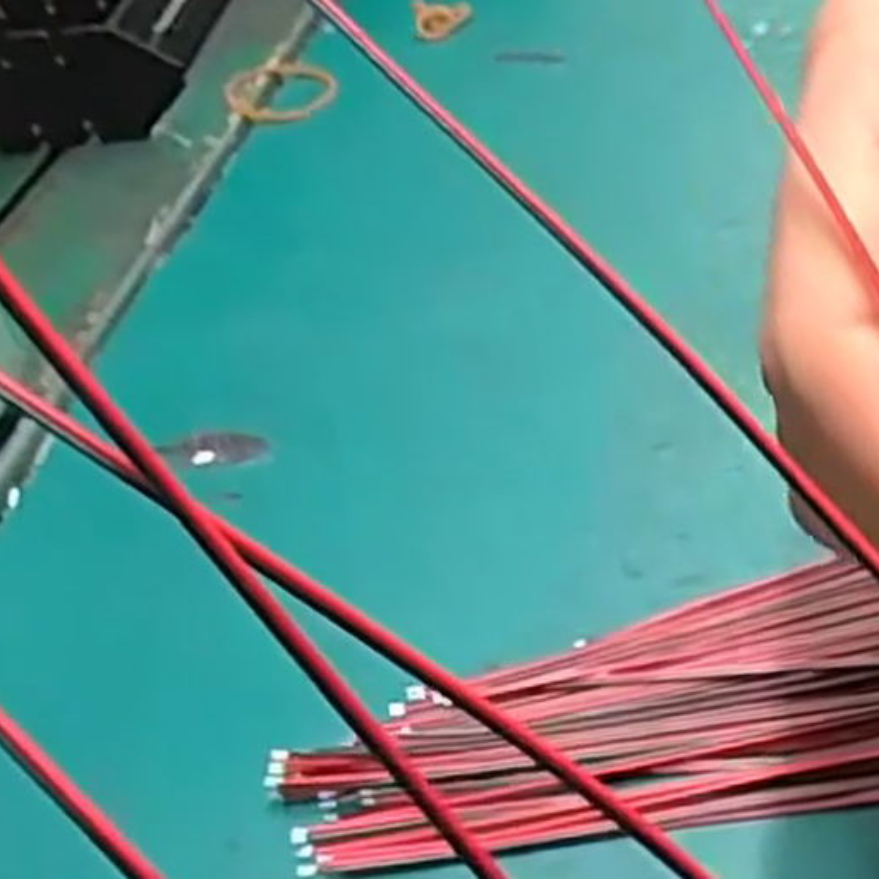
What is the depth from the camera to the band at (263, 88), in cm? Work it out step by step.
Opposite edges: (223, 93), (338, 93)
Actual size across the line of sight ≈ 3.3 cm
Apparent size = 338 − 223 = 115 px
Focal length ≈ 1360 px
Depth = focal length × actual size ÷ apparent size = 1360 × 3.3 ÷ 115 = 39.0 cm
